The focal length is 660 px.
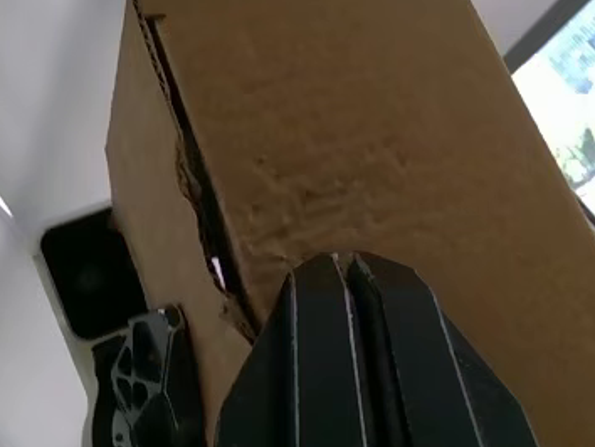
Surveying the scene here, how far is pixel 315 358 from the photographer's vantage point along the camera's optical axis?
70 mm

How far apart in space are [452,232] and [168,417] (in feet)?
0.29

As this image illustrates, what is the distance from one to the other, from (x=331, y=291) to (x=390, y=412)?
0.02m

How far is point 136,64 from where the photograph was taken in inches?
4.98

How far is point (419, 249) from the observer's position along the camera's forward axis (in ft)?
0.38

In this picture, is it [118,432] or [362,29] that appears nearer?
[362,29]

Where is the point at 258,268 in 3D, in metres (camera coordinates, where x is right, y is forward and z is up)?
(-0.006, 0.107, -0.007)

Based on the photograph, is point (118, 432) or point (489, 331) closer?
point (489, 331)

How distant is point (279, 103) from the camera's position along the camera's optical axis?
119 millimetres

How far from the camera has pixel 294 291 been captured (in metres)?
0.08

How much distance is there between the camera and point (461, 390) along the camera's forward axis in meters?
0.07

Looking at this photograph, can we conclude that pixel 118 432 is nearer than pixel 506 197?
No

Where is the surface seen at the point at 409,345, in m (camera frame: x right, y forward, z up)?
(0.012, 0.072, -0.013)

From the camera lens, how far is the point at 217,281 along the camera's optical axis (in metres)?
0.11

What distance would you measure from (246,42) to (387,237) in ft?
0.14

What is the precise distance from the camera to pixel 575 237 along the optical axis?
0.403 ft

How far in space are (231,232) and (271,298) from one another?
0.01m

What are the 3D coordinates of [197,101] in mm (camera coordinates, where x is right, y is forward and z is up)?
(-17, 115, 21)

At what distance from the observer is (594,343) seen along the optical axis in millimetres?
116

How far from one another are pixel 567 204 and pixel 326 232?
4.9 centimetres

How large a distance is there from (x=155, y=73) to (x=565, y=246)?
0.266ft
